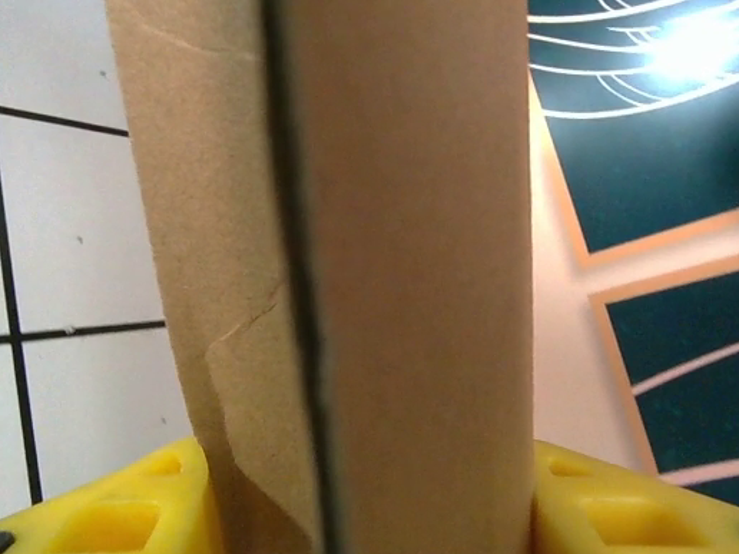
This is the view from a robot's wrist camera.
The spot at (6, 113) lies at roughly twenty-four centimetres from the camera.
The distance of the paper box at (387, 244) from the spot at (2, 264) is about twenty-two centimetres.
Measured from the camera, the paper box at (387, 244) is five centimetres away.
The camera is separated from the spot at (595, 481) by seven centimetres.
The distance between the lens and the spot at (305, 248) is five centimetres.
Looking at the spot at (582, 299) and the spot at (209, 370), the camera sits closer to the spot at (209, 370).
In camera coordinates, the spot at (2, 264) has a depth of twenty-two centimetres.
